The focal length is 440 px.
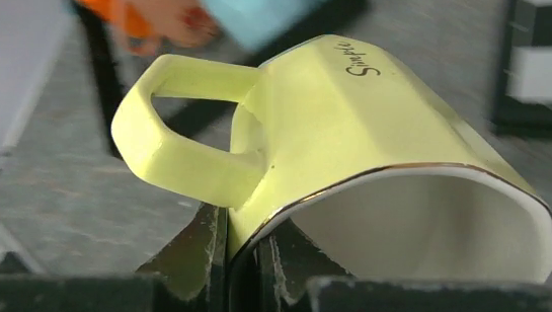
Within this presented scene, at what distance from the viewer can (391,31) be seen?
395 millimetres

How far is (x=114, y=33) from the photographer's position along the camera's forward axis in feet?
1.84

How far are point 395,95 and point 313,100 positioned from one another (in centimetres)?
2.3

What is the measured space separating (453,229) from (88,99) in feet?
1.80

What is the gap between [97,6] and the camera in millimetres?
461

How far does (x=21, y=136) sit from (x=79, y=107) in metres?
0.13

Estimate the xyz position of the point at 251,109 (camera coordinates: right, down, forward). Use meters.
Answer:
(-0.008, -0.015, 0.145)

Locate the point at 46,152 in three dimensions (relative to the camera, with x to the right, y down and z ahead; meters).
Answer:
(-0.325, -0.005, 0.598)

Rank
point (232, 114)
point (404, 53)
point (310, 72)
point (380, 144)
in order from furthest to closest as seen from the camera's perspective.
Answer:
1. point (232, 114)
2. point (404, 53)
3. point (310, 72)
4. point (380, 144)

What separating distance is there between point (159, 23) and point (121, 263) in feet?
0.86

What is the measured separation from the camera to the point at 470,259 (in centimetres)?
14.4

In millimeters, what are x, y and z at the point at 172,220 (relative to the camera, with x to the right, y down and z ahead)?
(-109, 67, 456)

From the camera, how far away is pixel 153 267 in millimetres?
80

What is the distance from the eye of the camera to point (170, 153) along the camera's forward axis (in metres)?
0.10

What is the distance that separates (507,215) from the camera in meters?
0.12

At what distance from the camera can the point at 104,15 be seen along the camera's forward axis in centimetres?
47.3

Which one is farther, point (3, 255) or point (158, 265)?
point (3, 255)

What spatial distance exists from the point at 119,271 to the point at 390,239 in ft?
1.28

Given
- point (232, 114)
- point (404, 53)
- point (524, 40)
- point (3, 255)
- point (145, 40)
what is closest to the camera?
point (524, 40)

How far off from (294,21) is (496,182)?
29.2 cm

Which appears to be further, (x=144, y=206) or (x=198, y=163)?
(x=144, y=206)

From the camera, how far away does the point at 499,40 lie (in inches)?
12.29

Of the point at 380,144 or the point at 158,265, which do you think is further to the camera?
the point at 380,144
